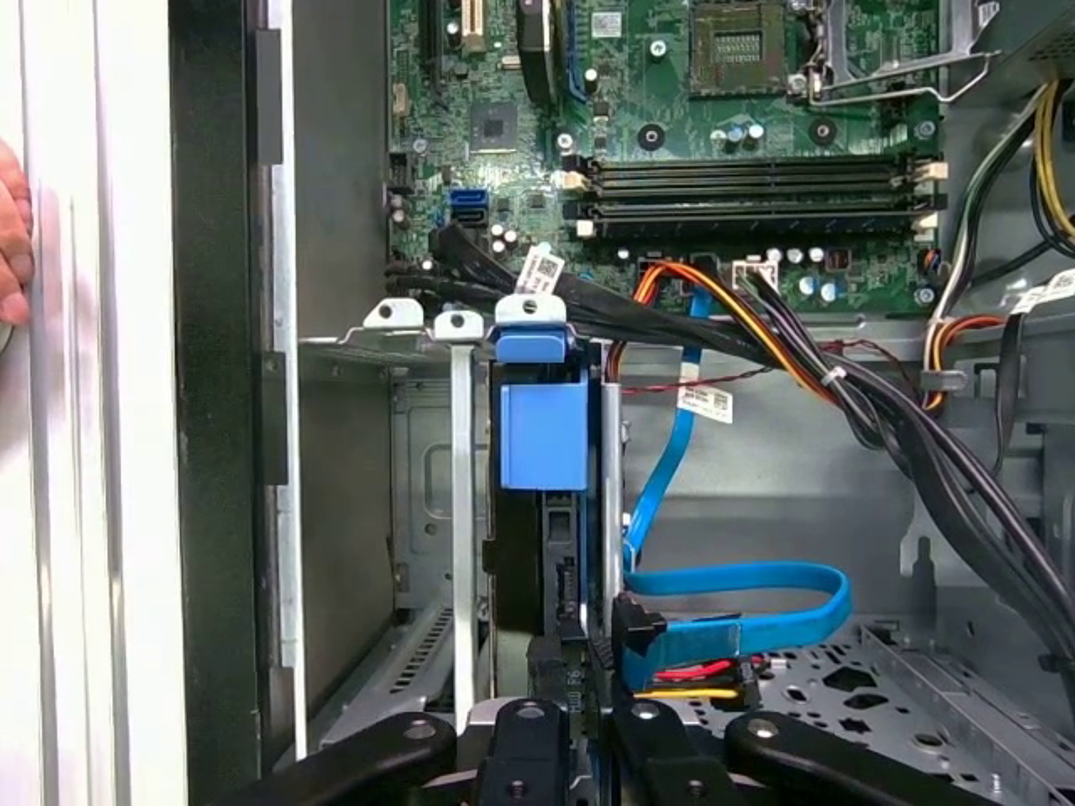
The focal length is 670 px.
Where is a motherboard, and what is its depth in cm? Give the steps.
Position in the image: (617, 135)
Opposite edges: (390, 157), (941, 157)
Apparent size = 941 - 390 = 551 px
Physical size ≈ 24.2 cm
Distance from the camera = focal length · physical size / apparent size = 670 · 24.2 / 551 = 29.4 cm
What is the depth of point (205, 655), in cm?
15.7
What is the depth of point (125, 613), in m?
0.35
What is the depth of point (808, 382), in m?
0.25
